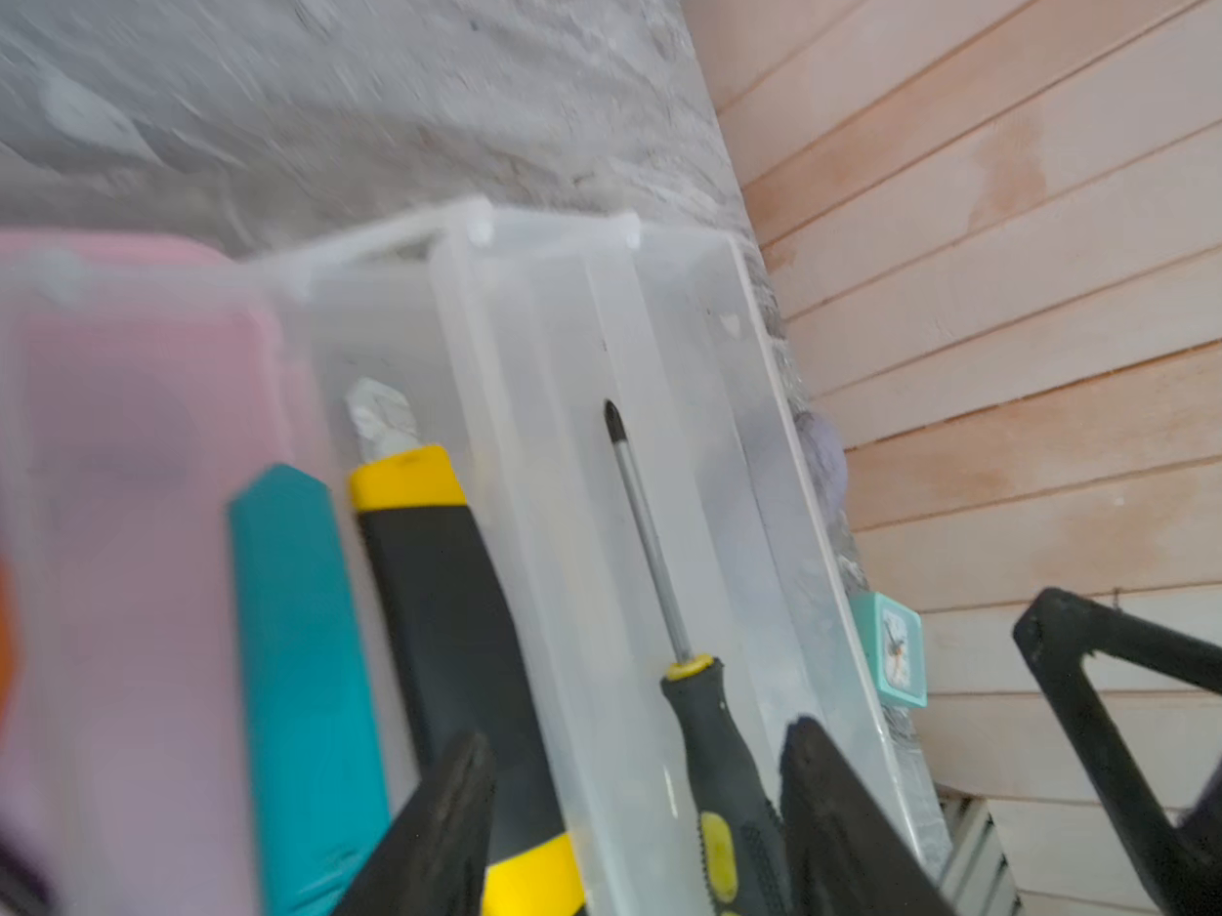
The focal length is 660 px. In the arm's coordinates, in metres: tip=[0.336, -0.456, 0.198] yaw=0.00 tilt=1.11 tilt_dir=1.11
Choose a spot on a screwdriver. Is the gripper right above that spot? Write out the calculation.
Screwdriver: at (742, 836)
Where the gripper would land: (365, 756)
Offset right in the image ≈ 0.086 m
Offset up in the image ≈ -0.018 m
Image right, in the arm's axes = (cos(yaw), sin(yaw)) = (cos(0.00), sin(0.00)) = (1.000, 0.000)
Image up, in the arm's axes = (-sin(yaw), cos(yaw)) = (0.000, 1.000)
Move = offset right * image right + offset up * image up = 0.086 * (1.000, 0.000) + (-0.018) * (0.000, 1.000) = (0.086, -0.018) m
Target = tip + move = (0.336, -0.456) + (0.086, -0.018) = (0.422, -0.474) m
Distance to move = sqrt(0.086^2 + (-0.018)^2) = 0.088 m
Lined up (within 0.02 m)? 0.088 >= 0.02, so no
